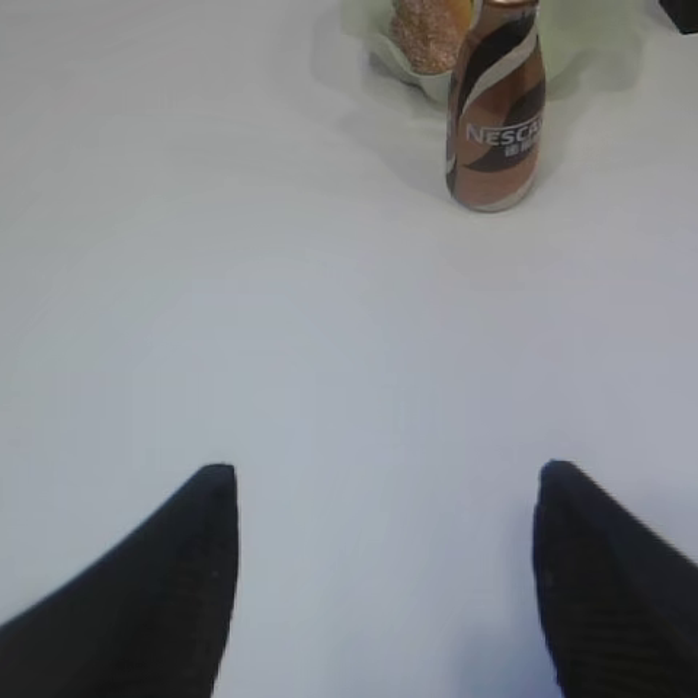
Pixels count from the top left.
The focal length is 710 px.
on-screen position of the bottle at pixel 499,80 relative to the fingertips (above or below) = above
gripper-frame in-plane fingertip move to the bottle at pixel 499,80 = 6.4 centimetres right, then 5.7 centimetres up
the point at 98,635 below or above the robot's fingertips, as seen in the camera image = below
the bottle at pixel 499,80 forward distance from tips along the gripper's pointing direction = 30.9 centimetres
